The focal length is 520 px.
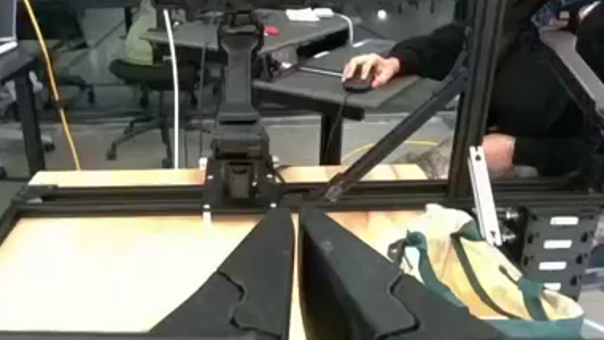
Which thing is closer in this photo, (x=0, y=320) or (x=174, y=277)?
(x=0, y=320)

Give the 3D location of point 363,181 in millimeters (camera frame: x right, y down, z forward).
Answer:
(104, 20, 924)

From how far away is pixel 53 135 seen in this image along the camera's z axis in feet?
10.36

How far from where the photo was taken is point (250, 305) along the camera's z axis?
0.211 ft

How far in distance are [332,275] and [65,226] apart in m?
0.80

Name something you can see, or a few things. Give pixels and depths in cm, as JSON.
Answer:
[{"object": "table", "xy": [96, 270], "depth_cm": 68.6}]

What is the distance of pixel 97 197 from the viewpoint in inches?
33.29

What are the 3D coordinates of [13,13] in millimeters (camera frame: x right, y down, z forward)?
(-1492, -809, 2460)

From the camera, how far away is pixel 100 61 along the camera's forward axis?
3.40 m

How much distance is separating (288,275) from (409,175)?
90.9 cm

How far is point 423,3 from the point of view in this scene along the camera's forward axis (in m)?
3.53

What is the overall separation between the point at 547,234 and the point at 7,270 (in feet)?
2.76

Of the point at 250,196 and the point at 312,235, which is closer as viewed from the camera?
the point at 312,235

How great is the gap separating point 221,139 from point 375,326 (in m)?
0.73

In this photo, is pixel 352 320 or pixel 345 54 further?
pixel 345 54

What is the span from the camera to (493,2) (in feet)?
2.40

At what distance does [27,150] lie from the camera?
2.23 meters

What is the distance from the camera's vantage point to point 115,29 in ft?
11.01
